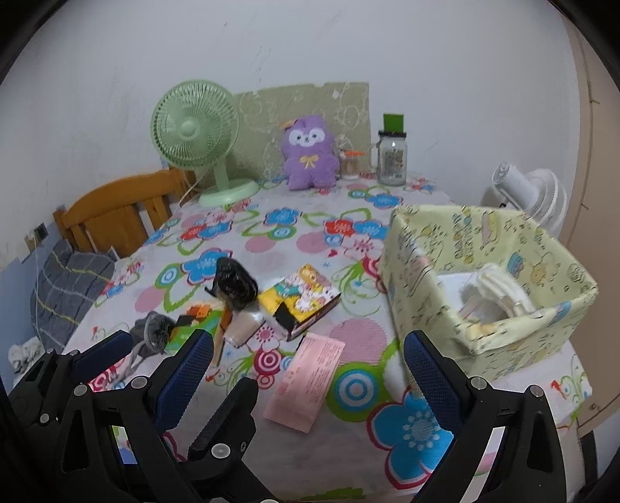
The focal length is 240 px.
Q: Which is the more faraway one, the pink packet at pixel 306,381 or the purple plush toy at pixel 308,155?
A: the purple plush toy
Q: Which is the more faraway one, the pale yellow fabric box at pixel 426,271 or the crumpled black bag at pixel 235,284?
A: the crumpled black bag
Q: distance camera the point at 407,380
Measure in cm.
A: 17.5 cm
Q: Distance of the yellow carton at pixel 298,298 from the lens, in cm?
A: 23.2 cm
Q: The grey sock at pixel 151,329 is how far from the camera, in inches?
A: 7.9 in
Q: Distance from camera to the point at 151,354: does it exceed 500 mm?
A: no
